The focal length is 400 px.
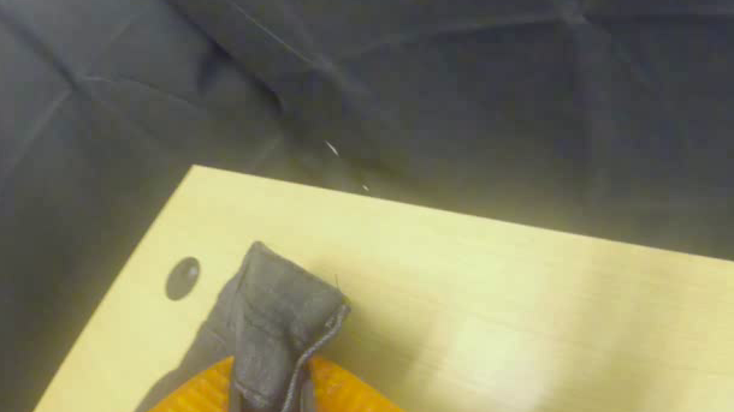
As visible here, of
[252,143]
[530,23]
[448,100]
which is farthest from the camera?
[252,143]

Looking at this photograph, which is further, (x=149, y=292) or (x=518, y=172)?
(x=518, y=172)

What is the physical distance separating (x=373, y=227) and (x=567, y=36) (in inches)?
12.26

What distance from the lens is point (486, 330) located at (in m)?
0.219

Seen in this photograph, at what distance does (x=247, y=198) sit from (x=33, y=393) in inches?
22.79

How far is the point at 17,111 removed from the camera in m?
0.373

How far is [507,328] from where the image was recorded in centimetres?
21.4

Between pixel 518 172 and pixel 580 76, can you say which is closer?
pixel 580 76

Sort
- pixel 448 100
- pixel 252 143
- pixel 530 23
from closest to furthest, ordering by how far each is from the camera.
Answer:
1. pixel 530 23
2. pixel 448 100
3. pixel 252 143

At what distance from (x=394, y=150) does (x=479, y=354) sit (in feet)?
1.558

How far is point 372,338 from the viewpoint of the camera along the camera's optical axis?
250 mm

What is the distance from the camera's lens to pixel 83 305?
1.605 feet

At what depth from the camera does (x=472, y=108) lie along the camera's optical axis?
0.482 m

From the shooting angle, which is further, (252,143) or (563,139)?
(252,143)

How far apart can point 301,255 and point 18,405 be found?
64.3 cm

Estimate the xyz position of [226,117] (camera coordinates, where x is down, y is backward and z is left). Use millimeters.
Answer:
(-182, -636, 244)

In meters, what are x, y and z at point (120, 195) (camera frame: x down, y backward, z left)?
(-0.019, -0.529, 0.393)

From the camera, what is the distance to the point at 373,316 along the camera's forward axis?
0.854 ft

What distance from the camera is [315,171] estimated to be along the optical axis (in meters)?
0.783

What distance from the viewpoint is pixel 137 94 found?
51.8 centimetres

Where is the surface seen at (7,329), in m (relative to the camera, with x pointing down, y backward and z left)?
(0.240, -0.380, 0.547)

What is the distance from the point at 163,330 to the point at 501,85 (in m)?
0.494

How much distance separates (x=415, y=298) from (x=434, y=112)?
344 millimetres
